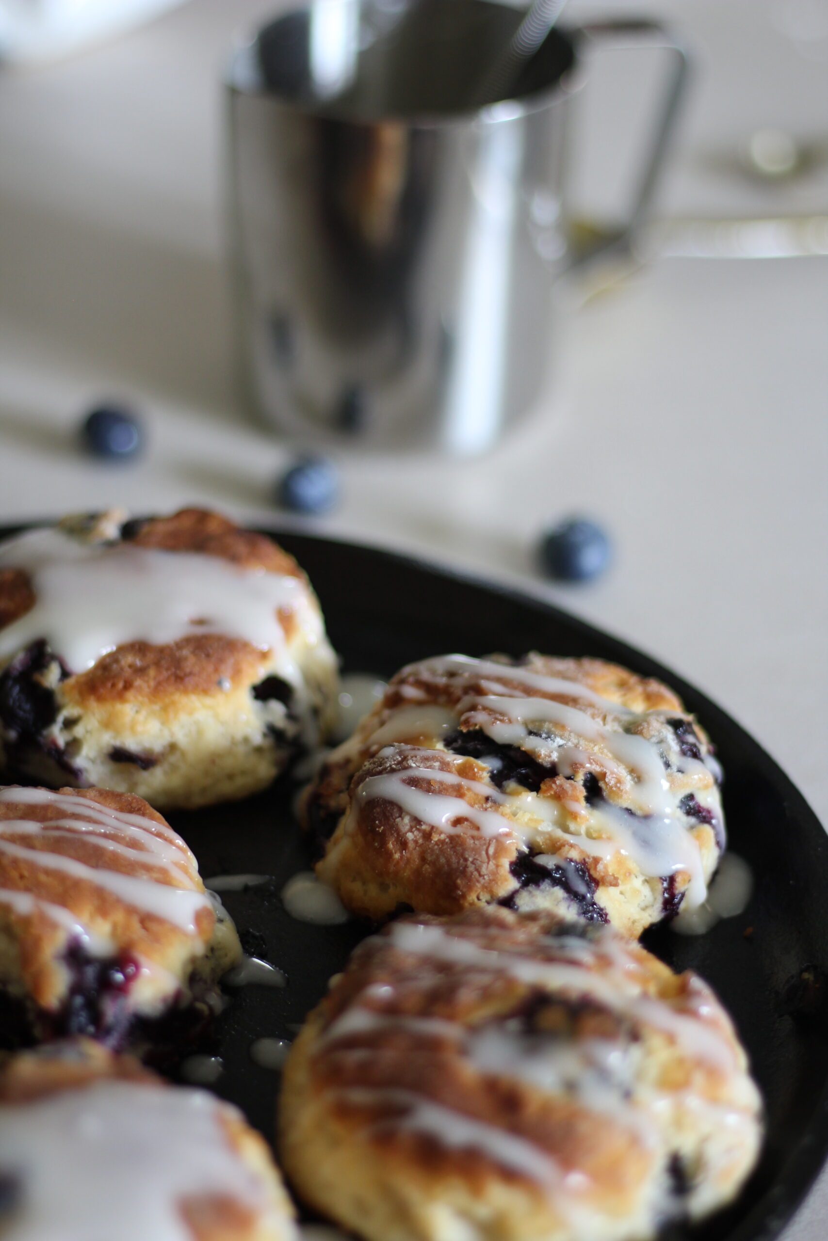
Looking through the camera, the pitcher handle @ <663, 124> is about 0.514 metres away.
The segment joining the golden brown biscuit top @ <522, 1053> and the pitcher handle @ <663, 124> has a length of 0.300 metres.
